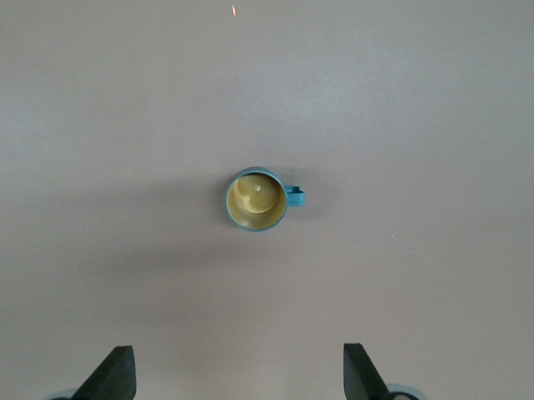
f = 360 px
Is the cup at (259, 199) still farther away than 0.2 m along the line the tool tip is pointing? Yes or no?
yes
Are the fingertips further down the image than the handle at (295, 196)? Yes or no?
yes
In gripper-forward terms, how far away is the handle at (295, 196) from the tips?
35.4 cm
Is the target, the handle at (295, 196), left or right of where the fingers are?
right
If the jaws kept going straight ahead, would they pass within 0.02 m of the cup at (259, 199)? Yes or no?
no
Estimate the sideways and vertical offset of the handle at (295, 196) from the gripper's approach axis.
right: 6.1 cm and up: 5.5 cm
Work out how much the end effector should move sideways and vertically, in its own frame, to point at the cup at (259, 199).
right: 0.9 cm and up: 4.9 cm
